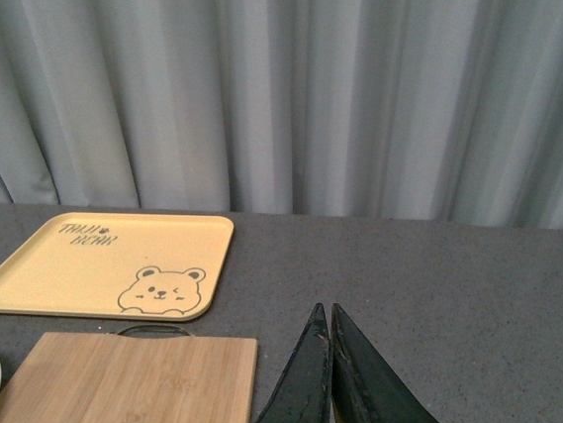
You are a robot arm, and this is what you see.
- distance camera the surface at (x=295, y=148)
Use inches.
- 25.9 inches
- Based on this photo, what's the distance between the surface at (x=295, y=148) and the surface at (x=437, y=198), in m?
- 0.254 meters
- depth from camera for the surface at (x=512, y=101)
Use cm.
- 57.9 centimeters
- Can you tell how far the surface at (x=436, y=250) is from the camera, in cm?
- 58.9 centimeters
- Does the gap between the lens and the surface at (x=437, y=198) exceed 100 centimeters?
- Nope
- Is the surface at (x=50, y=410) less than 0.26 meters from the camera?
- Nope
